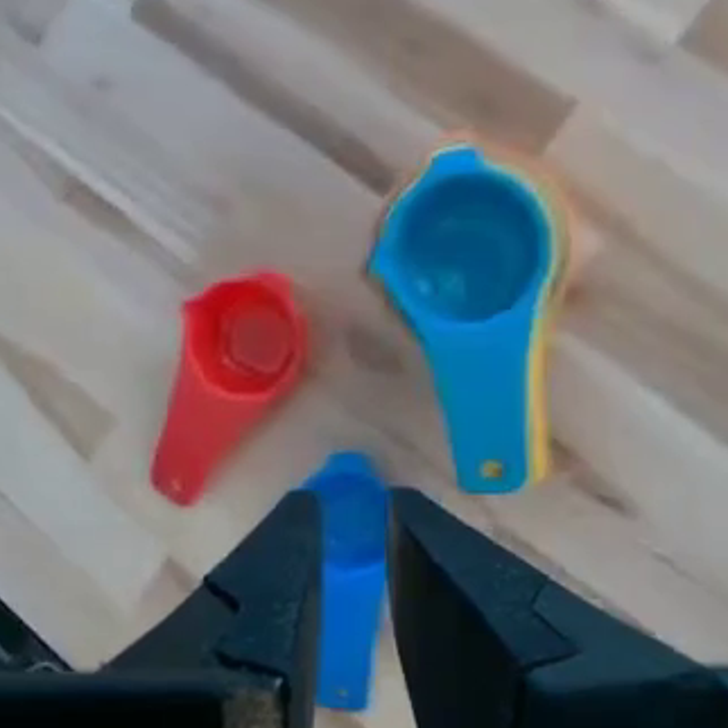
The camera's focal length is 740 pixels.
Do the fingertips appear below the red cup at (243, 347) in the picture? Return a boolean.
true
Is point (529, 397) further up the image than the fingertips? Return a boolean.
true
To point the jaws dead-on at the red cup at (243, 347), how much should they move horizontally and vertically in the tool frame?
0.035 metres left and 0.057 metres down
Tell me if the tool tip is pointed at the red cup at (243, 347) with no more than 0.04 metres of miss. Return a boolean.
false
